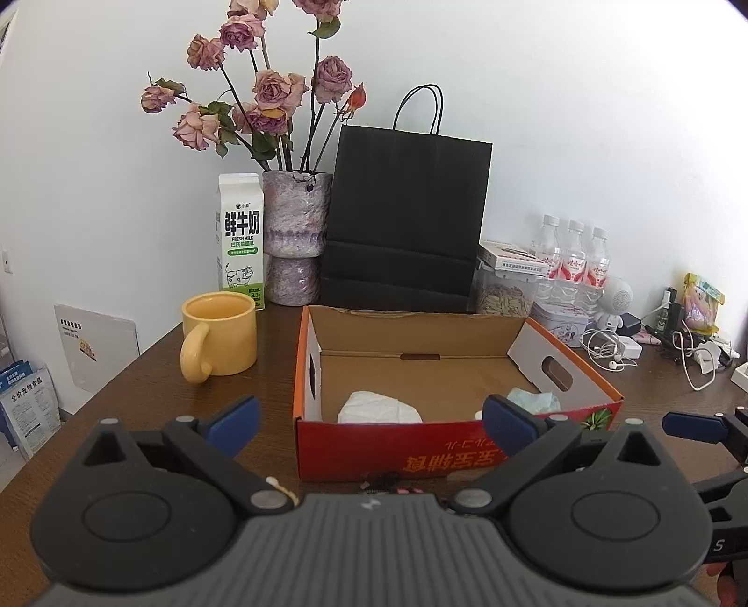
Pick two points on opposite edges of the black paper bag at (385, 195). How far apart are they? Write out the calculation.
True span ≈ 24.8 cm
Edges: (332, 188), (483, 209)
Span in pixels = √((483 - 332)² + (209 - 188)²) = 152 px
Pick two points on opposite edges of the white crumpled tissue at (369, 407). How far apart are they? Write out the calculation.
True span ≈ 7.2 cm
Edges: (342, 407), (413, 407)
Span in pixels = 413 - 342 = 71 px
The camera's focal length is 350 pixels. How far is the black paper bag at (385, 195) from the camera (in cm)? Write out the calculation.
Distance = focal length × true span / span in pixels = 350 × 24.8 / 152 = 57.1 cm
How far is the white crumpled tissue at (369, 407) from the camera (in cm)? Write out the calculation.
Distance = focal length × true span / span in pixels = 350 × 7.2 / 71 = 35.5 cm
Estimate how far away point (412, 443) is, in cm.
25.5
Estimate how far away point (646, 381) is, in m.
0.471
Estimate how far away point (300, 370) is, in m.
0.299
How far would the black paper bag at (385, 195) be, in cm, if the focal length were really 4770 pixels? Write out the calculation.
Distance = focal length × true span / span in pixels = 4770 × 24.8 / 152 = 778.3 cm
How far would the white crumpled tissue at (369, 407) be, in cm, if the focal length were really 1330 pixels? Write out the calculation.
Distance = focal length × true span / span in pixels = 1330 × 7.2 / 71 = 134.9 cm
